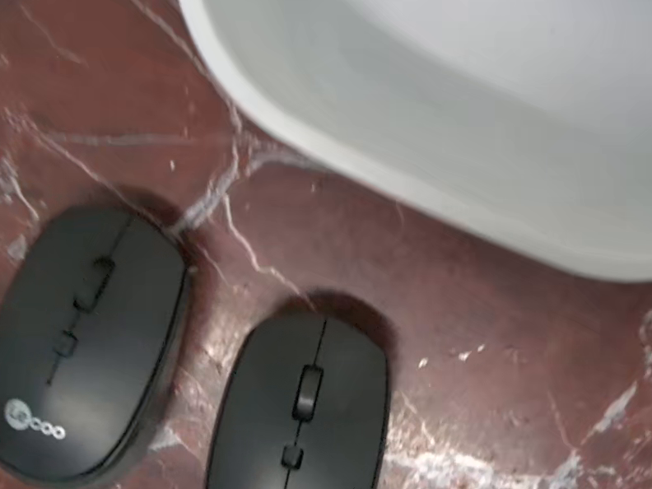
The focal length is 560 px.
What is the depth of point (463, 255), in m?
0.200
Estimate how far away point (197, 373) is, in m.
0.208
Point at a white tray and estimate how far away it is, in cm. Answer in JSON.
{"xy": [577, 54], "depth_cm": 19.0}
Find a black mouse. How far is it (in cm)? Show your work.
Position in the image: (303, 414)
Endpoints: (213, 437), (378, 474)
Size in the image = √((378 − 213)² + (474 − 437)²) = 169 px
Real size ≈ 5.7 cm
Depth = focal length × real size / size in the image = 560 × 5.7 / 169 = 18.9 cm
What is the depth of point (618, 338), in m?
0.201
